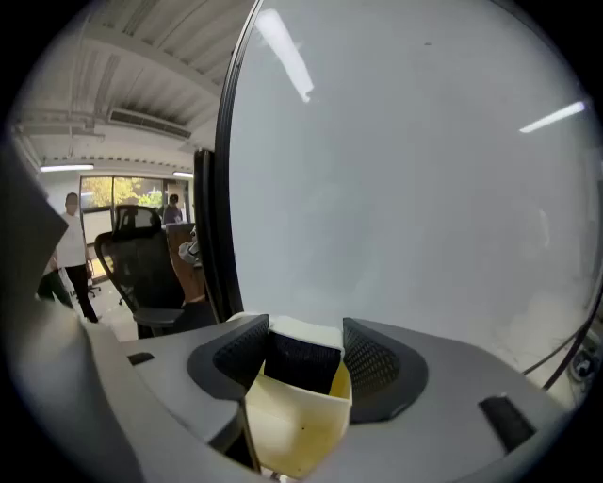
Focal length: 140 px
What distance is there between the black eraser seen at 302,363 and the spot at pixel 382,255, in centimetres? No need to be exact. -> 10 centimetres
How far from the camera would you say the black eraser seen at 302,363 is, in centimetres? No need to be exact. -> 9 centimetres
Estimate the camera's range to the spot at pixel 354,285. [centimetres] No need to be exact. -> 10 centimetres
